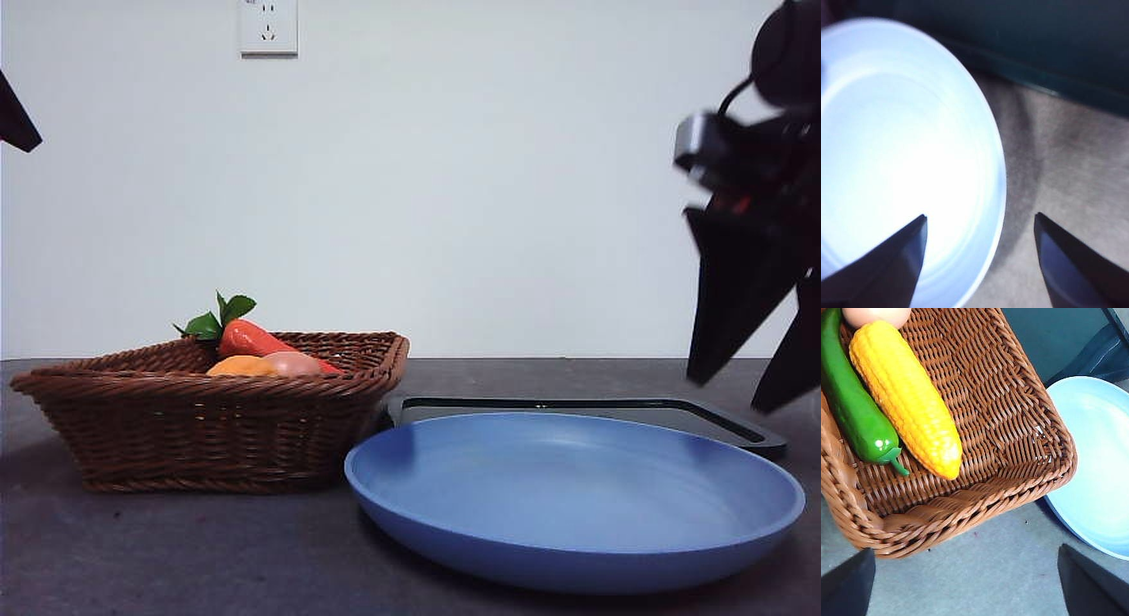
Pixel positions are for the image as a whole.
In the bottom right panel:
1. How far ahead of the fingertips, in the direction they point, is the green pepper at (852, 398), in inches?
6.5 inches
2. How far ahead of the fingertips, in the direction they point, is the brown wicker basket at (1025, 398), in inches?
8.5 inches
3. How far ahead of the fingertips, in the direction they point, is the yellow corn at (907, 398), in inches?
6.6 inches
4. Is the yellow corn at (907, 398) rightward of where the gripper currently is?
nope
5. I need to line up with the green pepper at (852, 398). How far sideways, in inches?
left by 3.4 inches
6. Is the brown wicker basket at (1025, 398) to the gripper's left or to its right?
right
